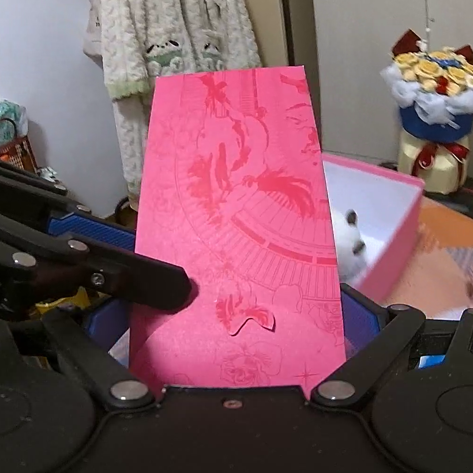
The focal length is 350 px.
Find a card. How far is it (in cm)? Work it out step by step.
Position in the image: (235, 213)
Edge pixels: (136, 228), (332, 231)
Size in pixels = sqrt((332 - 136)^2 + (231 - 228)^2) = 196 px
Real size: about 8.1 cm
Depth = focal length * real size / size in pixels = 350 * 8.1 / 196 = 14.5 cm
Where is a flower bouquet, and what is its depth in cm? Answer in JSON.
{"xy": [437, 90], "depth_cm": 62.6}
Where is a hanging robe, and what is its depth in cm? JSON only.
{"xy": [174, 10], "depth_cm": 95.7}
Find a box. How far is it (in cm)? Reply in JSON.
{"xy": [400, 231], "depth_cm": 31.9}
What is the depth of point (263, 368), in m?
0.113
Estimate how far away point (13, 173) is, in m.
0.150
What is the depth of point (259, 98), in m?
0.165
